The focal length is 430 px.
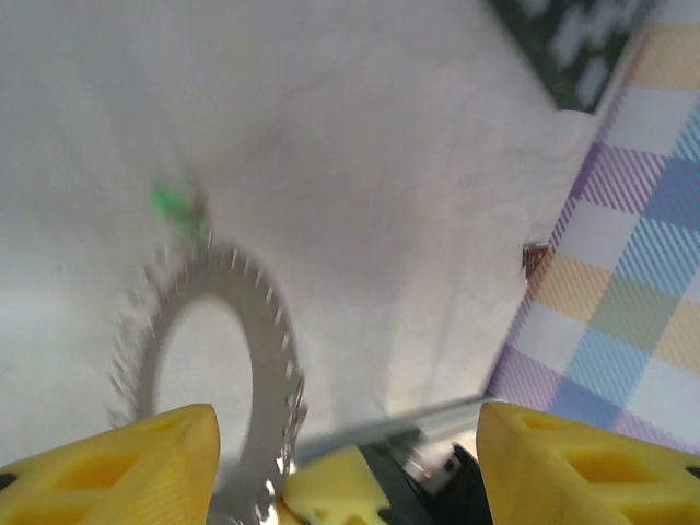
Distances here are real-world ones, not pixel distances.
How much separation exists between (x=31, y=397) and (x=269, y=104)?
22.9 cm

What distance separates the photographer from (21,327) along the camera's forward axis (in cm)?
23.4

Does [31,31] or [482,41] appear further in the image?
[482,41]

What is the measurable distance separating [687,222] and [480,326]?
1.020ft

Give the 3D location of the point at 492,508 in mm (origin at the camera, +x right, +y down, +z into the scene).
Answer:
(30, 49, 85)

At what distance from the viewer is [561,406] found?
668mm

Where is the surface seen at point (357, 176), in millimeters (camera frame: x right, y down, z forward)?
(11, -70, 345)

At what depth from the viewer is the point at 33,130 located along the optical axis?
0.205 metres

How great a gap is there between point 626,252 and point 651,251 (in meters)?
0.031

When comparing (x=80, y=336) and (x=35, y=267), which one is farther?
(x=80, y=336)

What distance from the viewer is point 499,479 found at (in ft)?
0.273

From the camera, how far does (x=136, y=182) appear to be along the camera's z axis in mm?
242

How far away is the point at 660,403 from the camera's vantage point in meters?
0.580

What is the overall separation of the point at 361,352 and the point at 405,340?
6.7 centimetres

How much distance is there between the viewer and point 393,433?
0.542 metres

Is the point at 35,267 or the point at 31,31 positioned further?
the point at 35,267

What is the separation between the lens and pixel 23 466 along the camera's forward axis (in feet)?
0.217
